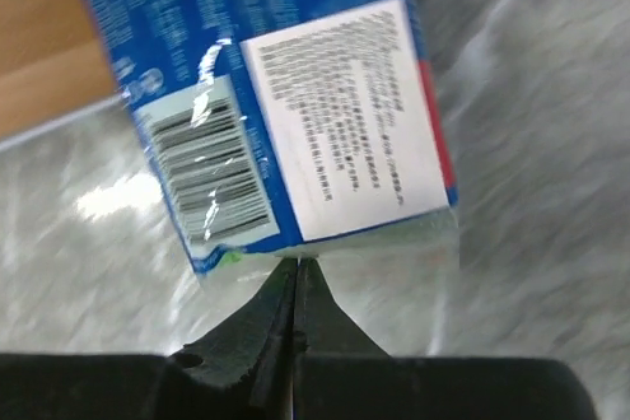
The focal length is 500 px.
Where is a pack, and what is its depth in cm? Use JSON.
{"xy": [260, 28], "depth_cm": 11.6}
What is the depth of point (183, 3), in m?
0.118
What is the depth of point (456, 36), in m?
0.178
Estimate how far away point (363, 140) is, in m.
0.120
